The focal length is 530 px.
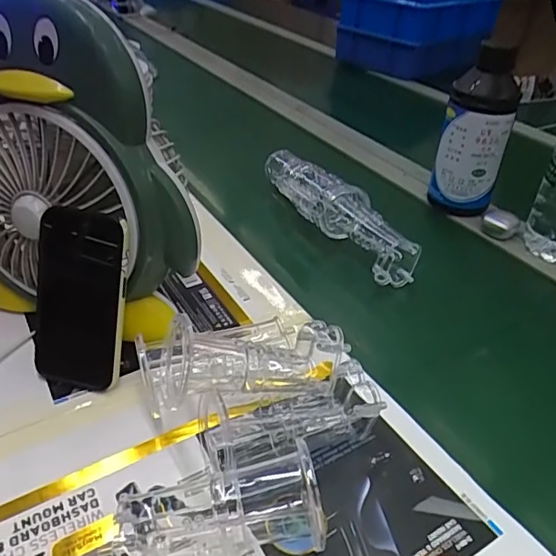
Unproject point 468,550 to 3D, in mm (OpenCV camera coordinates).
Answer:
(128, 183, 353)

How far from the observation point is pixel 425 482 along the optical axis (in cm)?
39.3

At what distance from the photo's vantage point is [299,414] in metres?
0.413

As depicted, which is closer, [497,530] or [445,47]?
[497,530]

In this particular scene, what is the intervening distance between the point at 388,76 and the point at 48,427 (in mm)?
1124

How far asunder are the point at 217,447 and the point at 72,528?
0.364 feet

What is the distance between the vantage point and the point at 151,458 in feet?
1.326

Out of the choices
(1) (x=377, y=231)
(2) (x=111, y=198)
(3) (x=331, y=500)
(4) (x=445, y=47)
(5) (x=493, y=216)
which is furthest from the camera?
(4) (x=445, y=47)

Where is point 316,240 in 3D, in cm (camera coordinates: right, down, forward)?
(5.2, -5.1, 70.7)

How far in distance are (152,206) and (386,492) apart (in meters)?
0.298

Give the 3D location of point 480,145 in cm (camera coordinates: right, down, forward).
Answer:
(25.6, -16.7, 66.2)

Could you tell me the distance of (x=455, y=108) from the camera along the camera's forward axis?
0.661 m

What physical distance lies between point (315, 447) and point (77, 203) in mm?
274

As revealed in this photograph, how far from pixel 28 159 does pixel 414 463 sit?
0.402m

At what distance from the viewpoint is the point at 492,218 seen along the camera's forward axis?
676mm

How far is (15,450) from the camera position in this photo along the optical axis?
0.413 meters

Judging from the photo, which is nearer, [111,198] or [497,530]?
[497,530]

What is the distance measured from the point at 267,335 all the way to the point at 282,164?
364 mm

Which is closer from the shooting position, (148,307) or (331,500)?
(331,500)

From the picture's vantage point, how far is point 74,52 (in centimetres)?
37.0

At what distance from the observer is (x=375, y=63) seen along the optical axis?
4.045 feet

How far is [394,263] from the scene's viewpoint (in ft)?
2.001

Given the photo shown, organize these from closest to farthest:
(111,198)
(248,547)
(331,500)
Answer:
(248,547), (331,500), (111,198)
